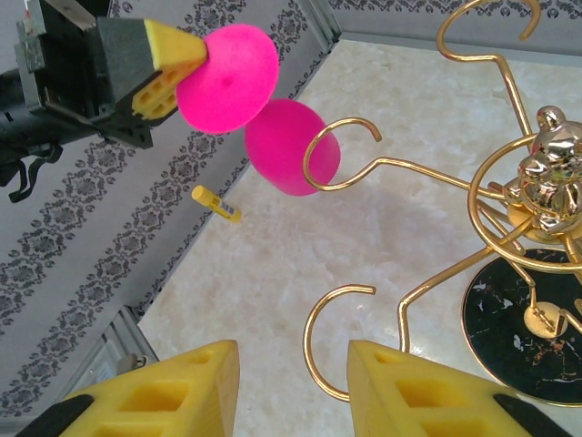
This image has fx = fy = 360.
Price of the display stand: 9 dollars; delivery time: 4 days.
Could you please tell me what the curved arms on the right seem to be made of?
Shiny gold-coloured metal

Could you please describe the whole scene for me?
A black robot gripper with yellow fingers reaches in from the upper left, beside bright pink rounded shapes. On the pale marbled surface are a gold stand with curling arms and a small yellow tube. Grey patterned material runs along the left and top, and another pair of yellow gripper fingers shows at the bottom.

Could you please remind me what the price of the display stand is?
9 dollars

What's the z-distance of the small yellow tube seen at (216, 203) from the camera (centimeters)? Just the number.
62.0

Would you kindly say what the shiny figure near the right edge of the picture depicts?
A teddy bear

